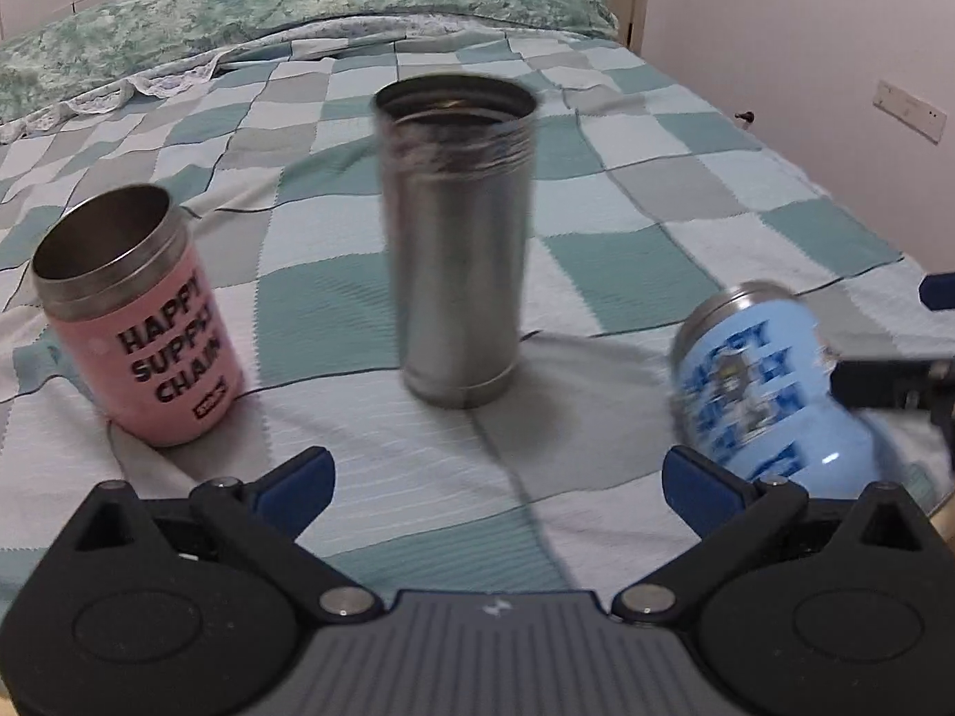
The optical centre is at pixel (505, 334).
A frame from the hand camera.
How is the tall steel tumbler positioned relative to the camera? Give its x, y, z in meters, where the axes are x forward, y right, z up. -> 0.192, -0.016, 0.027
